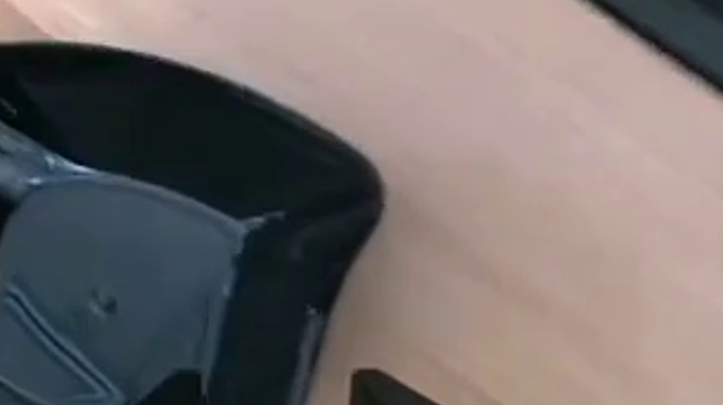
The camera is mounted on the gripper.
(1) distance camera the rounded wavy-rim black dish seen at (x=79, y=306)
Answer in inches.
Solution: 4.0
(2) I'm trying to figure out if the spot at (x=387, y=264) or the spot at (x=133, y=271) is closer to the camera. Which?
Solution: spot at (x=133, y=271)
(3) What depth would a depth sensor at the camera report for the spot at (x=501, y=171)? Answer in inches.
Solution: 5.0
